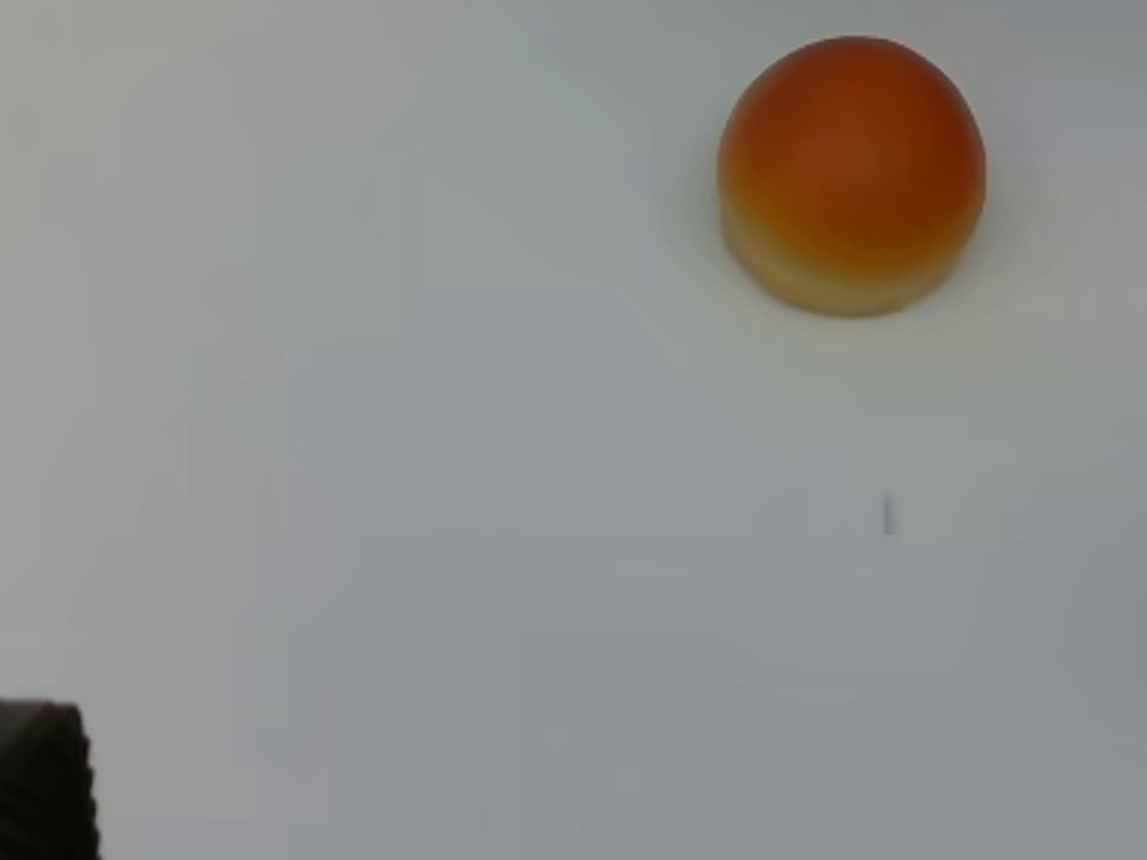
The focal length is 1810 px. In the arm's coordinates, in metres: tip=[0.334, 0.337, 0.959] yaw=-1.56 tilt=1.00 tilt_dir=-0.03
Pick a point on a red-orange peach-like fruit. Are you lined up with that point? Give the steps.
Red-orange peach-like fruit: pixel (852, 171)
Going straight down, the gripper lands: below the picture
Offset right in the picture ~ 0.065 m
Offset up in the picture ~ 0.220 m
Picture right, in the arm's axes = (cos(yaw), sin(yaw)) = (cos(-1.56), sin(-1.56)) = (0.011, -1.000)
Picture up, in the arm's axes = (-sin(yaw), cos(yaw)) = (1.000, 0.011)
Move = offset right * picture right + offset up * picture up = 0.065 * (0.011, -1.000) + 0.220 * (1.000, 0.011) = (0.221, -0.063) m
New position = tip + move = (0.334, 0.337) + (0.221, -0.063) = (0.555, 0.274) m
Length of the move = sqrt(0.221**2 + (-0.063)**2) = 0.230 m
Lined up (within 0.02 m)? 0.230 >= 0.02, so no
